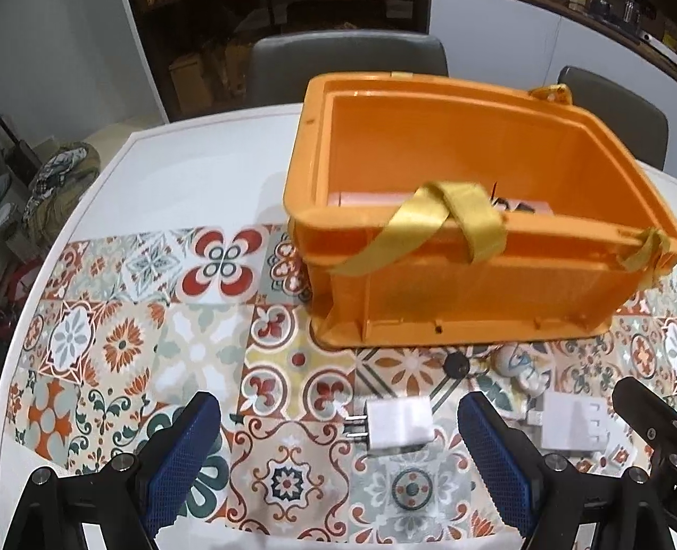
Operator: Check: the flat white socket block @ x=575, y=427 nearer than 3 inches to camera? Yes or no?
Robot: No
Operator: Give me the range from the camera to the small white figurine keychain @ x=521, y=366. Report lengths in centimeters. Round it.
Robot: 22 centimeters from the camera.
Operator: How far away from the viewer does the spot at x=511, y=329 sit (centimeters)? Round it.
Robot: Its depth is about 25 centimeters.
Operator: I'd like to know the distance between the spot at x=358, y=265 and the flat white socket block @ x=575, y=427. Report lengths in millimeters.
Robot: 221 millimeters or so.
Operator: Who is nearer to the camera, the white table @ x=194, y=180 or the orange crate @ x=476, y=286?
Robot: Going with the orange crate.
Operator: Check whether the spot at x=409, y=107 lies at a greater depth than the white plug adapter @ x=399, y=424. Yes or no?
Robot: Yes
